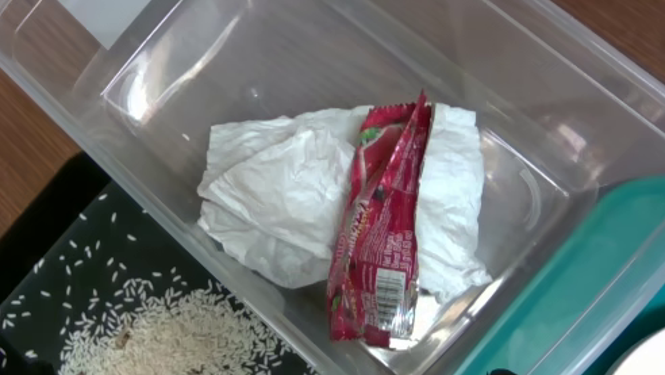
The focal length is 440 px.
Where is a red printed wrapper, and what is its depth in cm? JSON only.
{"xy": [373, 266], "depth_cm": 23.9}
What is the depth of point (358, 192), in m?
0.235
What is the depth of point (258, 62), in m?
0.308
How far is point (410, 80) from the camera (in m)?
0.293
